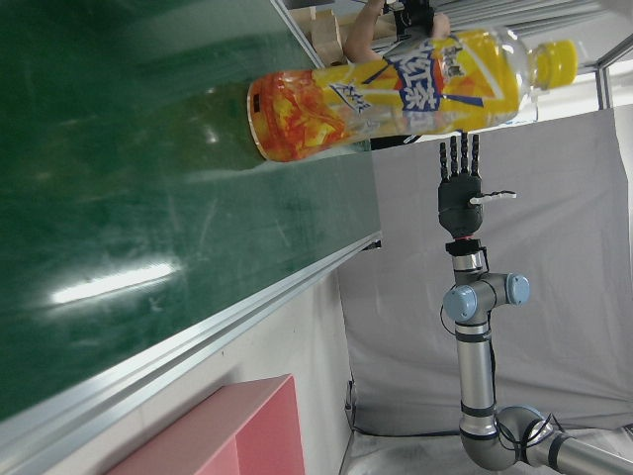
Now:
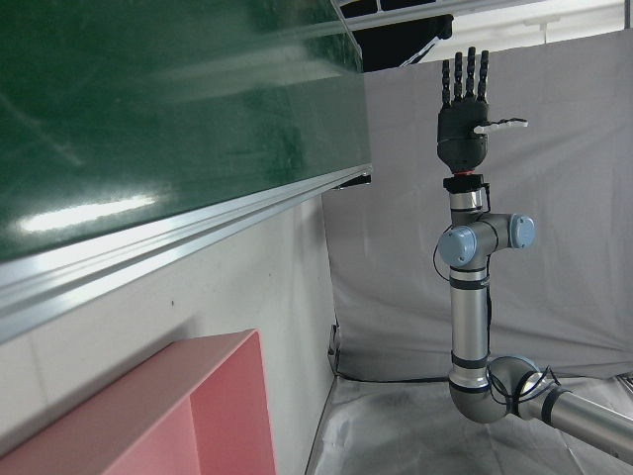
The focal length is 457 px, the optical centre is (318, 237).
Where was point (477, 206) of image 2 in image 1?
[477, 267]
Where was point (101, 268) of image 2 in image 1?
[247, 316]
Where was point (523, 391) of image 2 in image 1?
[529, 437]
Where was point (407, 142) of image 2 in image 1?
[412, 210]
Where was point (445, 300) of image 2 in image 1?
[453, 354]
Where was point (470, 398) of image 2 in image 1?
[480, 445]
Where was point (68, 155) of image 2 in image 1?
[237, 260]
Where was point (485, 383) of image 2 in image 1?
[493, 430]
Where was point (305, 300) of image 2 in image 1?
[323, 355]
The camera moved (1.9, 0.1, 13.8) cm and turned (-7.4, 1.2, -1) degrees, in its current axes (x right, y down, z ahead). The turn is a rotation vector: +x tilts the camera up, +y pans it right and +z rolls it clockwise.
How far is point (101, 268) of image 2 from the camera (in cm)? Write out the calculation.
In image 1: (247, 316)
Lens distortion: small
Corrected for the turn = (247, 316) rotated by (7.4, -1.2, 1) degrees = (237, 255)
Disparity in x = 237 - 101 = 136 px
Pixels from centre = 237 - 318 = -81 px
Depth = (focal length * move right - pixels from centre * move ahead) / disparity = (457 * 1.9 - (-81) * 13.8) / 136 = (868.3 - (-1117.8)) / 136 = 1986.1 / 136 = 14.6 cm
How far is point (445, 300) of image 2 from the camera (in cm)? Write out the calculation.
In image 1: (453, 354)
Lens distortion: small
Corrected for the turn = (453, 354) rotated by (7.4, -1.2, 1) degrees = (438, 294)
Disparity in x = 438 - 445 = -7 px, too small to triangulate
Estimated depth ≈ 147.2 cm
